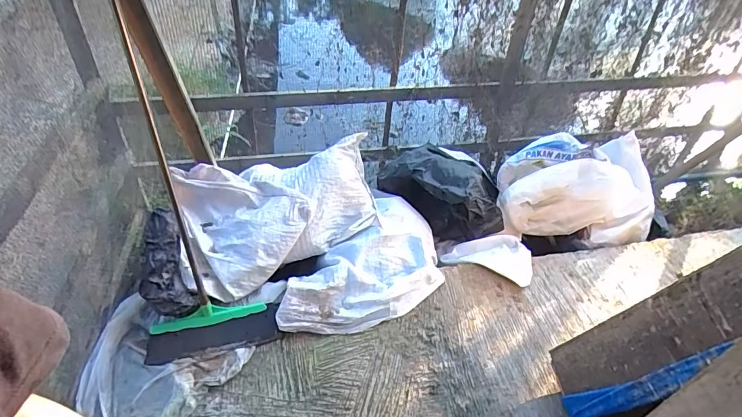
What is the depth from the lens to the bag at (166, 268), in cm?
133.0
